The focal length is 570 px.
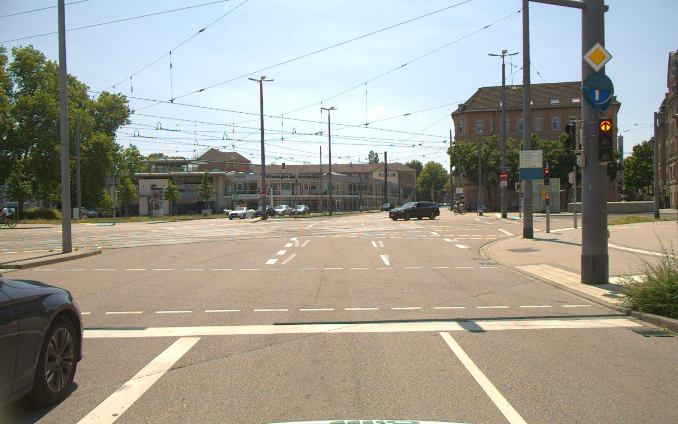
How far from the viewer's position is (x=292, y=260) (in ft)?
54.3

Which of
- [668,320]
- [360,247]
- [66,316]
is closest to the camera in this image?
[66,316]

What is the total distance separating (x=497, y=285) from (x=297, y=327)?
220 inches

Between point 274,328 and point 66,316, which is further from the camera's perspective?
point 274,328

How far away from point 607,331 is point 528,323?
98cm

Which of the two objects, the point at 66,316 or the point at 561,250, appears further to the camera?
the point at 561,250

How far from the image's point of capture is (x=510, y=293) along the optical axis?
10.2 metres

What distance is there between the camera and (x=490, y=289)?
10.8 metres

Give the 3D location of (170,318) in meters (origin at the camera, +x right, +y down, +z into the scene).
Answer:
(-2.39, 1.44, 7.80)

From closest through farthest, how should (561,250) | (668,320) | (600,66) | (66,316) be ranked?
(66,316) → (668,320) → (600,66) → (561,250)

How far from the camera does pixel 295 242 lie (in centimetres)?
2315

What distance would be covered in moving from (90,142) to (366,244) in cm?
5779

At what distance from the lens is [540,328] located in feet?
24.3

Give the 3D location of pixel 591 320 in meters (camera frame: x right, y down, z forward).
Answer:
(3.43, 1.48, 7.93)

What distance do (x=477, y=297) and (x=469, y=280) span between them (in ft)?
7.79

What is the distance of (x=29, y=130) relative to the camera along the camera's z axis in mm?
70130

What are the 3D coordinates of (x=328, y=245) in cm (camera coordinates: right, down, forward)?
(-63, 136, 2234)

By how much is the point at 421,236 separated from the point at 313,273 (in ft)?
45.9

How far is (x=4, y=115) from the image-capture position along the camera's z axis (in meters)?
61.8

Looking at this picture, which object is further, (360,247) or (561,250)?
(360,247)

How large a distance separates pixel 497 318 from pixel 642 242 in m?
14.2

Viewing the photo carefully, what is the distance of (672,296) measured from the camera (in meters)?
8.02

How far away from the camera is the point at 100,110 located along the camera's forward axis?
258 feet
